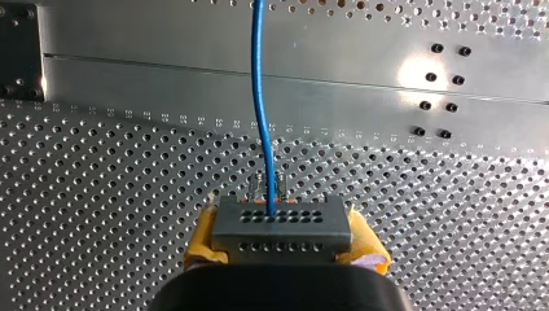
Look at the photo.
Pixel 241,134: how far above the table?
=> approximately 0.0 cm
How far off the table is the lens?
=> approximately 43.3 cm
